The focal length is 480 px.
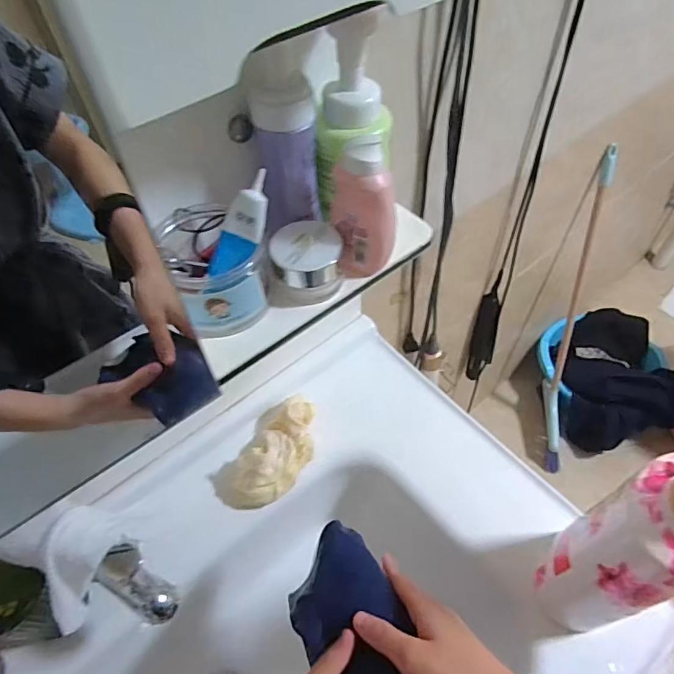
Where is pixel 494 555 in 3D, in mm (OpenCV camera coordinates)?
(162, 224, 494)

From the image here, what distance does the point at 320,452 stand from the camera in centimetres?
60.6

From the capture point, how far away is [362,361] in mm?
635

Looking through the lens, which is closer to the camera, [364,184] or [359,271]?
[364,184]

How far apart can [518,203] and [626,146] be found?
2.656 ft

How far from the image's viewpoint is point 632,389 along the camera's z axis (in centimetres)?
134.2

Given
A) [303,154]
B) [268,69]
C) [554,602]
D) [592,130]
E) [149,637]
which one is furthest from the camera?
[592,130]

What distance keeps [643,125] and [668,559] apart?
4.514 feet

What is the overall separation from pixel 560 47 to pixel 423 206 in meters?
0.264

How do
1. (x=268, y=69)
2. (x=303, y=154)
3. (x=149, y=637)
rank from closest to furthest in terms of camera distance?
(x=268, y=69) < (x=303, y=154) < (x=149, y=637)

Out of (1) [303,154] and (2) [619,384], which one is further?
(2) [619,384]

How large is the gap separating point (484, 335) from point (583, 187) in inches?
14.10

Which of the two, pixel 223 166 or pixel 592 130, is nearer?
pixel 223 166

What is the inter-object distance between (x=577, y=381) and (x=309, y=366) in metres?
1.042

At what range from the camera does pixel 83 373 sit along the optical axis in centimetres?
67.6

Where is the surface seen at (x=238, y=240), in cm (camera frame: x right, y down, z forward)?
(-7.2, -7.0, 34.9)

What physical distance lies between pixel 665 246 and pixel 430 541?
181.5 cm

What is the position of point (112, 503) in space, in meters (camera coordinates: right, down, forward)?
(-0.235, 0.174, 0.502)

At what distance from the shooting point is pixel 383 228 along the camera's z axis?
36.6cm

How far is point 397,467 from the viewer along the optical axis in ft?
1.941

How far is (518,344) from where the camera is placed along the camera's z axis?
139.3 cm

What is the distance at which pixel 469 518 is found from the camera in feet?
1.802

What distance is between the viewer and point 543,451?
1.450m
